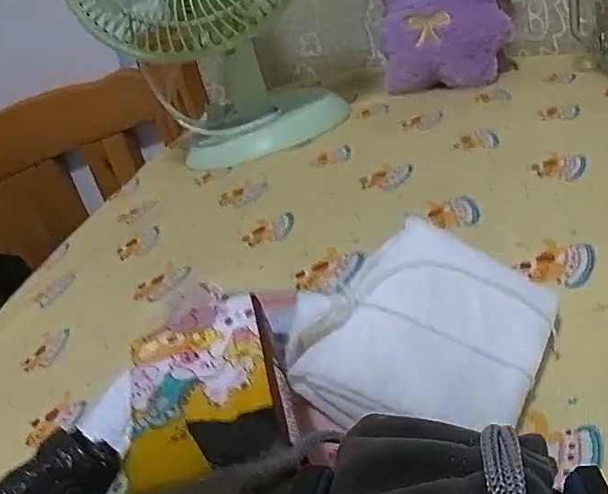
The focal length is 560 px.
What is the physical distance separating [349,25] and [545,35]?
23.3cm

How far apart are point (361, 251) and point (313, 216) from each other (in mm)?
66

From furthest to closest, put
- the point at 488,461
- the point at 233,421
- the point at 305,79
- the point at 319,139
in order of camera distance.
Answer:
the point at 305,79 → the point at 319,139 → the point at 233,421 → the point at 488,461

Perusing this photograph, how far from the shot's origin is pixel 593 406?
16.3 cm

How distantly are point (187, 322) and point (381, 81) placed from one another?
49.2cm

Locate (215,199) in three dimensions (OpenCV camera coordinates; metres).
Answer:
(-0.071, -0.038, 0.440)

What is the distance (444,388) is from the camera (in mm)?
157

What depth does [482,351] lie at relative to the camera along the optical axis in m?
0.168

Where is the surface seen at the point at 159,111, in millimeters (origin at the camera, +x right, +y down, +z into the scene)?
(-207, -189, 749)

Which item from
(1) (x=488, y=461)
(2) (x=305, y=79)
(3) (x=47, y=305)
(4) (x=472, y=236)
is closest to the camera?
(1) (x=488, y=461)

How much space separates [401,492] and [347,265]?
0.197m

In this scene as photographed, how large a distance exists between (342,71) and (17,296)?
1.500 ft

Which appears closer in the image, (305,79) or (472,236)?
(472,236)

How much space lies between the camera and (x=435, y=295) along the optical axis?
18.1 cm

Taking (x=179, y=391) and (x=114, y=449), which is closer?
(x=179, y=391)

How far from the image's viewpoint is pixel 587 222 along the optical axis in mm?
260

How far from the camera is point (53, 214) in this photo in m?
0.916

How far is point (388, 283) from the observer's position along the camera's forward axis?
185 mm

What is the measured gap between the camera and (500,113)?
0.435m

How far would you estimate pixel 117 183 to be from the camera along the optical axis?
0.839 meters

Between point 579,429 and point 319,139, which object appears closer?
point 579,429

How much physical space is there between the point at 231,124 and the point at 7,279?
49.8 centimetres

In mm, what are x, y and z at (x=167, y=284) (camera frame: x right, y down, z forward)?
(-86, 20, 341)
